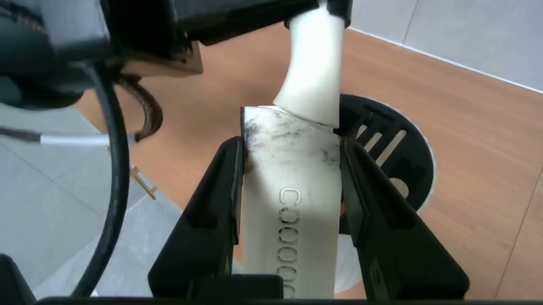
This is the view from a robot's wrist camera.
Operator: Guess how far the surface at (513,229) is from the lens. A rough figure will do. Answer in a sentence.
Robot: The surface at (513,229) sits about 38 cm away.
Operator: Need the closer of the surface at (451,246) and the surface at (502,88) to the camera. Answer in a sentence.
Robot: The surface at (451,246) is nearer the lens.
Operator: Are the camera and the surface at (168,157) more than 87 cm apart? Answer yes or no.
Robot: No
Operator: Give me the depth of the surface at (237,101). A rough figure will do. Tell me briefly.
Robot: Estimated at 59 cm.
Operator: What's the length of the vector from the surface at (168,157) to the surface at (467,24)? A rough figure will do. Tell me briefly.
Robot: About 61 cm apart.
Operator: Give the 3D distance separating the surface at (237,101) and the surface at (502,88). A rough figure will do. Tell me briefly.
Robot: Around 52 cm.
